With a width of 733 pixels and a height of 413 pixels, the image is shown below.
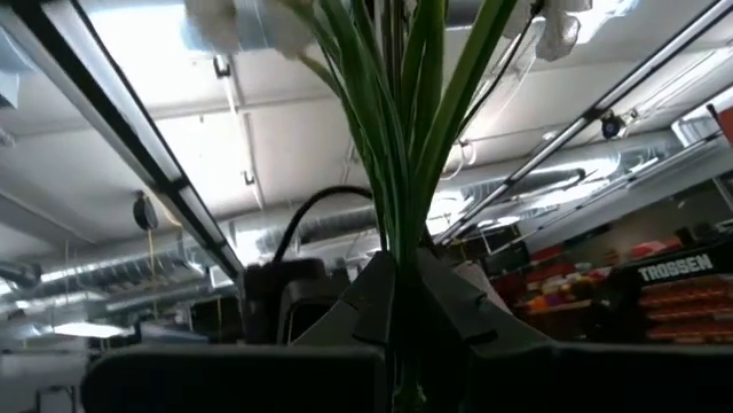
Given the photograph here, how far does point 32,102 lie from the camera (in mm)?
2299

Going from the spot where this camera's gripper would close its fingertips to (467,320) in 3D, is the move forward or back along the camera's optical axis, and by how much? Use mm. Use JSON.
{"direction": "back", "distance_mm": 43}

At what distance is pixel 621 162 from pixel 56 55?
5694mm

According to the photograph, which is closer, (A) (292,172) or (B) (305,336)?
(B) (305,336)

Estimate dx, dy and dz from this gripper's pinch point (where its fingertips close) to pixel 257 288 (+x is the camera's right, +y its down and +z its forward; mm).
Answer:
(-85, 33, 136)

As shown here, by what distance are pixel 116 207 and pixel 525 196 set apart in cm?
475.0

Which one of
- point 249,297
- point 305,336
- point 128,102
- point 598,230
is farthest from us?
point 598,230

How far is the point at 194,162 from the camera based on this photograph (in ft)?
10.26

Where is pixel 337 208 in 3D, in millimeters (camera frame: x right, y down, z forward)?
(-395, -25, 4568)

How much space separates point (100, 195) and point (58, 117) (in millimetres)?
1019

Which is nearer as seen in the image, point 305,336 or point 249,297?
point 305,336

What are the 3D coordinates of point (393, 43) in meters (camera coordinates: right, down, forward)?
(0.006, -0.044, 0.098)

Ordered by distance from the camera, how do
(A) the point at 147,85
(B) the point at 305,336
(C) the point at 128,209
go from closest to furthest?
(B) the point at 305,336 < (A) the point at 147,85 < (C) the point at 128,209

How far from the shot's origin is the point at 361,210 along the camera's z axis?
15.384ft

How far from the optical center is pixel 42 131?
2.51m

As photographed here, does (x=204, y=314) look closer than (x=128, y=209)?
No

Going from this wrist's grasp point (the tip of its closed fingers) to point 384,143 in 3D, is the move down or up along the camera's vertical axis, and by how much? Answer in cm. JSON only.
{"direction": "up", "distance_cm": 3.7}

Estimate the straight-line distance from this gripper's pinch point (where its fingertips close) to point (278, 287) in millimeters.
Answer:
156

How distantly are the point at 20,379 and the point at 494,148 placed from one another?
607.5cm

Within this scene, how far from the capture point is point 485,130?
12.844 ft

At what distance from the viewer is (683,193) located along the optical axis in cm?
486.5

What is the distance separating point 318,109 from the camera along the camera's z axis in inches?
119.89

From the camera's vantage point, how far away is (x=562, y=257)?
520.1 centimetres

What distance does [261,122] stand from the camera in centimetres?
296.2

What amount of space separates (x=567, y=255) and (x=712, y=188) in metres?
1.92

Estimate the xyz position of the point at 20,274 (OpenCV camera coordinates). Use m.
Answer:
(-3.529, 0.651, 3.709)
